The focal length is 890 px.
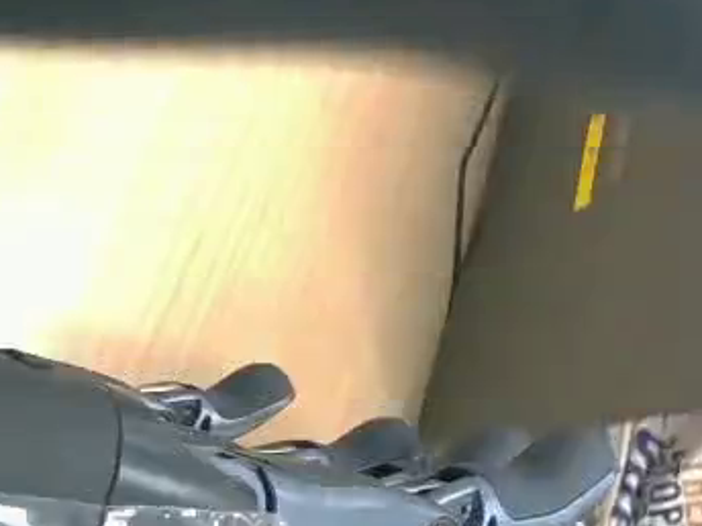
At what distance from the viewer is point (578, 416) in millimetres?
433

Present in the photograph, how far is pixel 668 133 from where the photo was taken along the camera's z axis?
0.48 m

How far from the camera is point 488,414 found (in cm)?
49.4

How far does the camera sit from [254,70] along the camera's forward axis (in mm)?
449

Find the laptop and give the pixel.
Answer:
[631,261]
